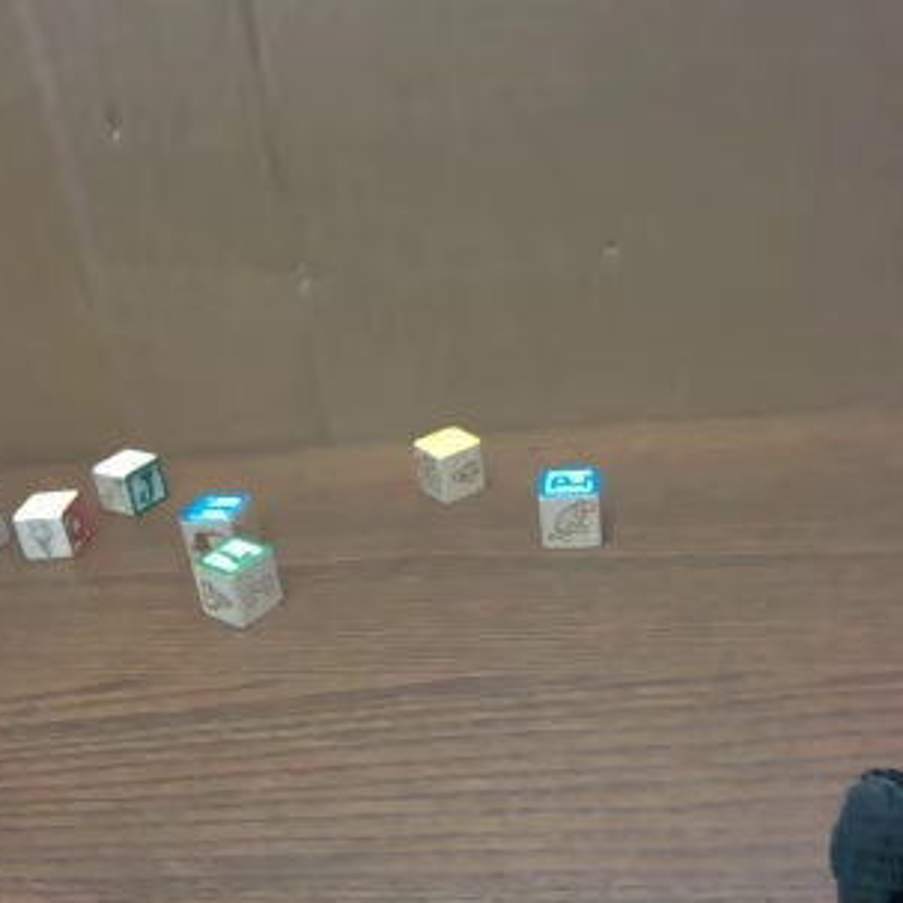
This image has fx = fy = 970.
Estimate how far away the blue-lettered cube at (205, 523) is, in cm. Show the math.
Actual span ≈ 3.8 cm
Opposite edges: (182, 533), (249, 507)
Span in pixels = √((249 − 182)² + (533 − 507)²) = 72 px
Depth = focal length × actual span ÷ span in pixels = 970 × 3.8 ÷ 72 = 51.2 cm
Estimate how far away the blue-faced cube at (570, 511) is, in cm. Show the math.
Actual span ≈ 3.9 cm
Opposite edges: (570, 469), (570, 546)
Span in pixels = 546 − 469 = 77 px
Depth = focal length × actual span ÷ span in pixels = 970 × 3.9 ÷ 77 = 49.1 cm
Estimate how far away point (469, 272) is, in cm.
59.3
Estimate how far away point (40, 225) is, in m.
0.63
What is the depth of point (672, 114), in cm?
53.3
